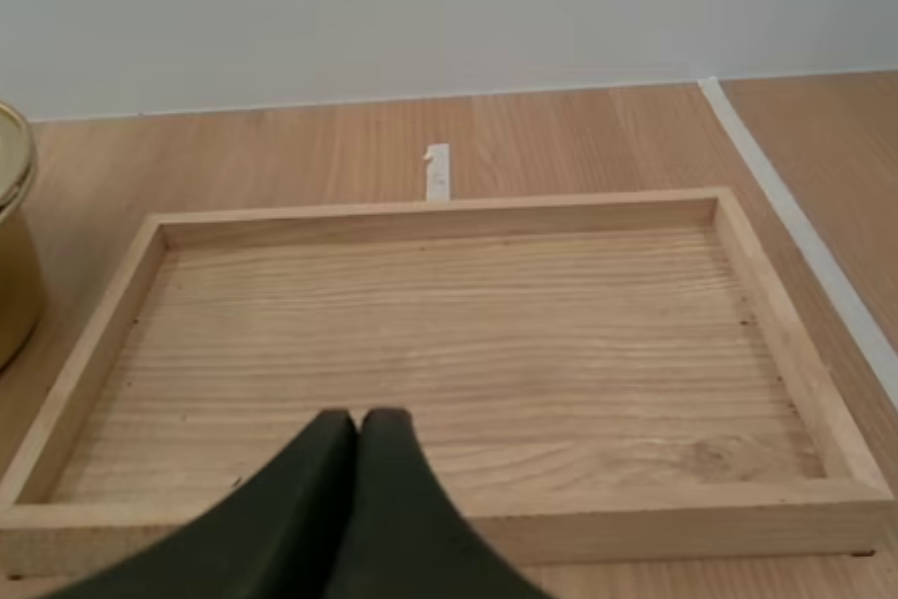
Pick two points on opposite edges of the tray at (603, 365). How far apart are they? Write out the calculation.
True size ≈ 26.1 cm
Edge pixels: (46, 397), (825, 368)
Size in the image = sqrt((825 - 46)^2 + (397 - 368)^2) = 780 px
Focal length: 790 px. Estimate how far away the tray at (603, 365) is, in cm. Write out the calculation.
Depth = focal length * true size / size in the image = 790 * 26.1 / 780 = 26.4 cm
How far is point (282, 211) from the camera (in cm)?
34.9
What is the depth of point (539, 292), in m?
0.318
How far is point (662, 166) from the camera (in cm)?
40.5
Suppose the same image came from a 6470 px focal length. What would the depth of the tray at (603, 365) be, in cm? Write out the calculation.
Depth = focal length * true size / size in the image = 6470 * 26.1 / 780 = 216.5 cm
